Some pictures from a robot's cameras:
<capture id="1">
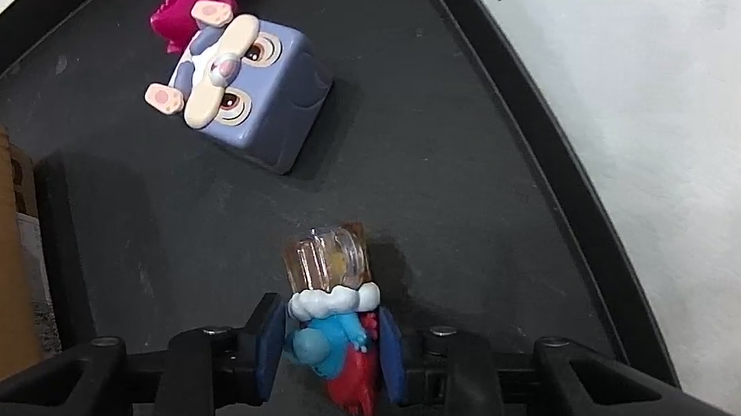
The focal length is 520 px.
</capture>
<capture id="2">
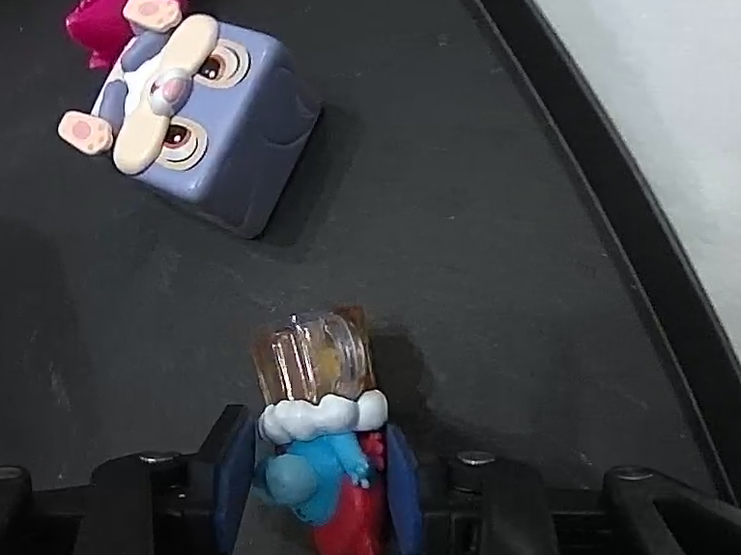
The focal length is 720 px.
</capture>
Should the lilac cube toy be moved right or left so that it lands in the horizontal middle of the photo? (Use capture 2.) Right
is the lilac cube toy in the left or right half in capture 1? Left
